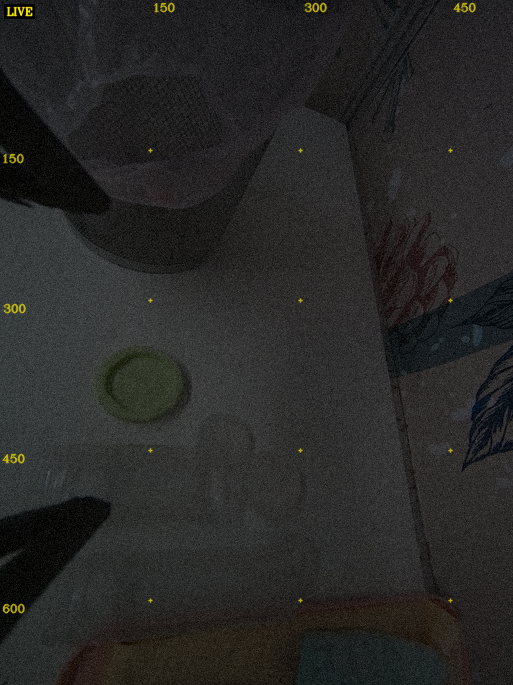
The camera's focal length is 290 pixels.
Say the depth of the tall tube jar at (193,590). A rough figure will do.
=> 26 cm
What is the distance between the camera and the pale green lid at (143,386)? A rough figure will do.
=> 31 cm
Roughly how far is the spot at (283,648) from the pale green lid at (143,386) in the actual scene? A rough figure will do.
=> 28 cm
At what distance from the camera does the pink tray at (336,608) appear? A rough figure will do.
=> 28 cm
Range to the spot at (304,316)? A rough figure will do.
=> 43 cm
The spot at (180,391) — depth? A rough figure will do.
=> 33 cm
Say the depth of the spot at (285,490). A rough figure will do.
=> 32 cm
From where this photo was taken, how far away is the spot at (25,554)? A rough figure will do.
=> 7 cm
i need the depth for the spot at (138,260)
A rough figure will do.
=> 34 cm
